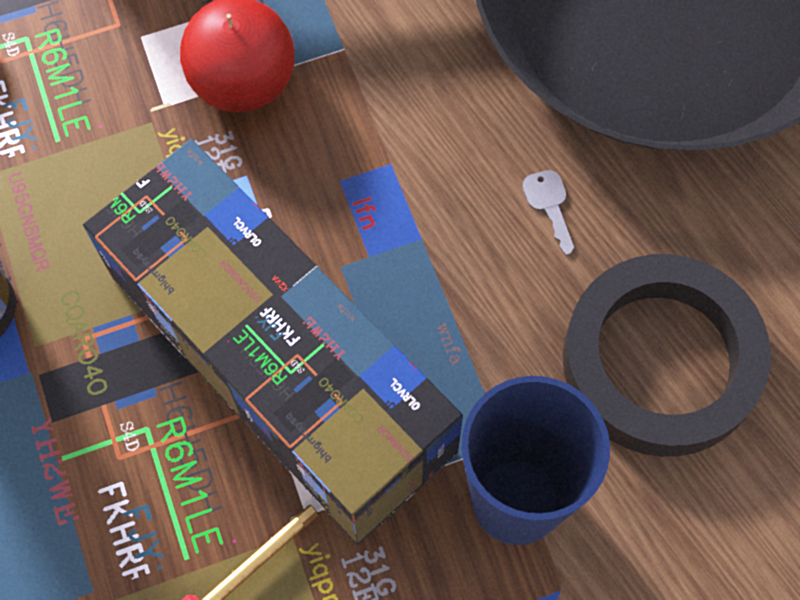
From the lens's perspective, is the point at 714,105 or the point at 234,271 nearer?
the point at 234,271

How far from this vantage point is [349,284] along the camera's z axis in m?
0.758

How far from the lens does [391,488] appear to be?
0.656 metres

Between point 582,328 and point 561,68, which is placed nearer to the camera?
point 582,328

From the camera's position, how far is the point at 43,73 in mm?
809

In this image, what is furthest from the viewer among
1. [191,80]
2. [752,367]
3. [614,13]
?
[614,13]

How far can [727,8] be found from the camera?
0.819m

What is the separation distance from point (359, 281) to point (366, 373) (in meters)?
0.111

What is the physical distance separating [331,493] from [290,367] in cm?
6.7

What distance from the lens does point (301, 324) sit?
0.668 m

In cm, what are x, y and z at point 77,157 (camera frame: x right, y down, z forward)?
(-19.1, -8.5, 78.9)

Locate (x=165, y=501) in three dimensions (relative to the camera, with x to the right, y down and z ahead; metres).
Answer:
(-0.126, 0.108, 0.714)

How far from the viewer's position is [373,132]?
31.23 inches

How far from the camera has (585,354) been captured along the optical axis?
0.717 m

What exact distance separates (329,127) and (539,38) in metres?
0.141

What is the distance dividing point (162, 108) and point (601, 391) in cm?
31.3

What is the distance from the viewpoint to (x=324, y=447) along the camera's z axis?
64.5 centimetres

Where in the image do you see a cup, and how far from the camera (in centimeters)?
[532, 456], 70.5 centimeters
